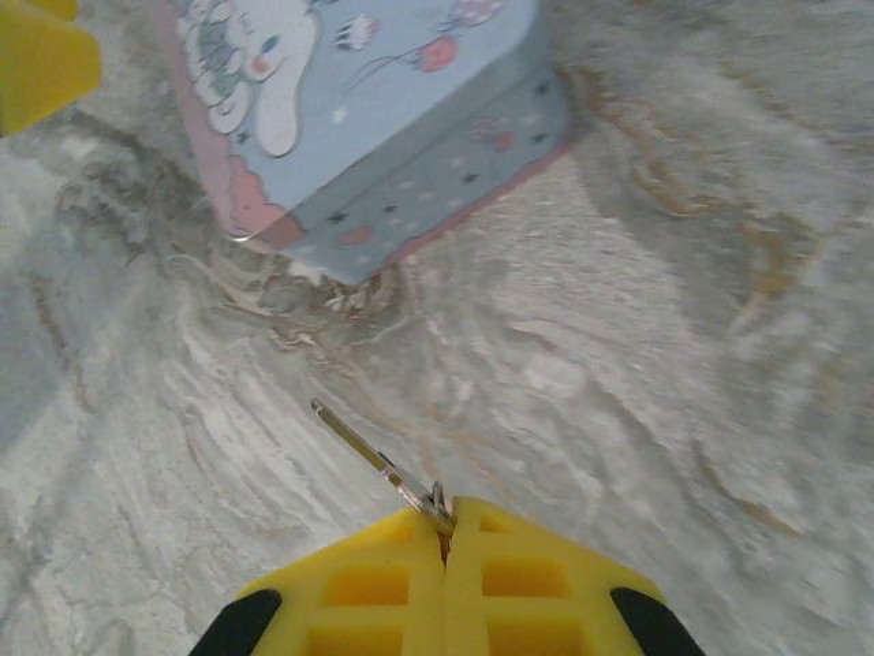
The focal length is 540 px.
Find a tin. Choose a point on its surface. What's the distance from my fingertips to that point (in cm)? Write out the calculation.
Where the fingertips would meet: pixel (445, 530), depth ≈ 9.4 cm
Tin: pixel (368, 110), depth ≈ 17.0 cm
Forward = object depth − fingertip depth = 17.0 − 9.4 = 7.6 cm
Right of the fingertips ≈ -2.4 cm
Down from the fingertips ≈ -10.5 cm
Distance = √(forward² + right² + down²) = √(7.6² + (-2.4)² + (-10.5)²) = 13.2 cm
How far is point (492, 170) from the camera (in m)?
0.209
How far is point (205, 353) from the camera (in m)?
0.281
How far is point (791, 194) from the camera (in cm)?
18.6
